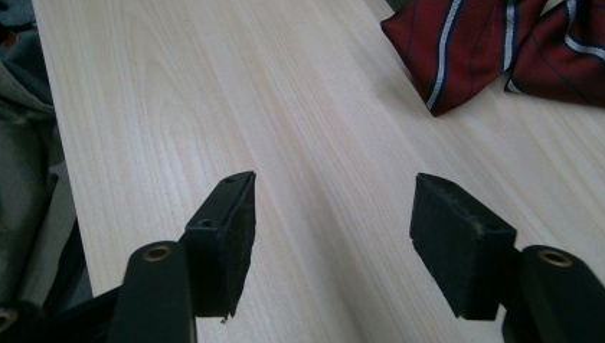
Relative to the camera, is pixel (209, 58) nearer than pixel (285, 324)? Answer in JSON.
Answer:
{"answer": false}
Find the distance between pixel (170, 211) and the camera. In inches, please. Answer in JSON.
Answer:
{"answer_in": 7.0}
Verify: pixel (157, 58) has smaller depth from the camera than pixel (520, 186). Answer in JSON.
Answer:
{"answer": false}
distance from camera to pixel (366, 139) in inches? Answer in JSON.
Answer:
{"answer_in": 7.1}
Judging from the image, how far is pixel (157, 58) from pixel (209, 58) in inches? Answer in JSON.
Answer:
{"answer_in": 1.4}
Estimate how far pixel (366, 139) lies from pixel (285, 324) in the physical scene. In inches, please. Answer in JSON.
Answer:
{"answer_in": 4.2}
